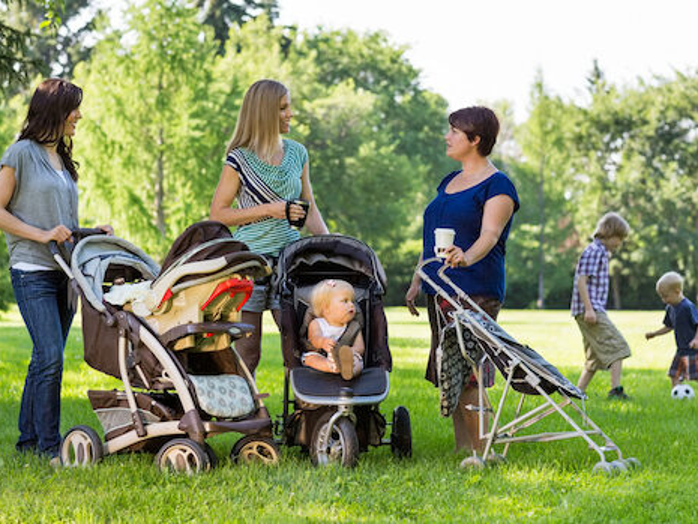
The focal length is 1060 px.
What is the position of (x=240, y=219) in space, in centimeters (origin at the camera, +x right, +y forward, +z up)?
(-59, 573, 23)

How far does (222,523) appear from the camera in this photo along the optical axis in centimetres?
427

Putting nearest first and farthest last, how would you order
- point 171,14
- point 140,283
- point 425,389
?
point 140,283 → point 425,389 → point 171,14

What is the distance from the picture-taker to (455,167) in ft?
166

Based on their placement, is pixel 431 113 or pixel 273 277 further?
pixel 431 113

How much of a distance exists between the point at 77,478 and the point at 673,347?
46.6 feet

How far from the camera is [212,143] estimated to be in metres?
28.7

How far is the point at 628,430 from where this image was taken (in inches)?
286

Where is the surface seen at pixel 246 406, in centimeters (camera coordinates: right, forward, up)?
(-52, 542, -74)

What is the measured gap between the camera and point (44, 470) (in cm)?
531

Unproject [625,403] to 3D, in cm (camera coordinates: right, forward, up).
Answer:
(238, 908, -121)

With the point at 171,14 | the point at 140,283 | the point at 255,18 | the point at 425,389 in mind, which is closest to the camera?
the point at 140,283

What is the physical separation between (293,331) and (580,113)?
45616 millimetres

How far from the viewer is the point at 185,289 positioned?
5.23 m

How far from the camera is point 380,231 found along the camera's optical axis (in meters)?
41.2

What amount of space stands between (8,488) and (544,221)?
159 ft

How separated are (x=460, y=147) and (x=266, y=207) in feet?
3.66

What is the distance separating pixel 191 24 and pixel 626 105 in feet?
88.7

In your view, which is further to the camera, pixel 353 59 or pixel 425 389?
pixel 353 59

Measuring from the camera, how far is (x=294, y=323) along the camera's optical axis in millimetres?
5763

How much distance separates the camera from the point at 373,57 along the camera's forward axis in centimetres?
4859

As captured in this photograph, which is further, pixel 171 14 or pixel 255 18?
pixel 255 18

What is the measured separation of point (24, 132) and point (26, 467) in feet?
5.86
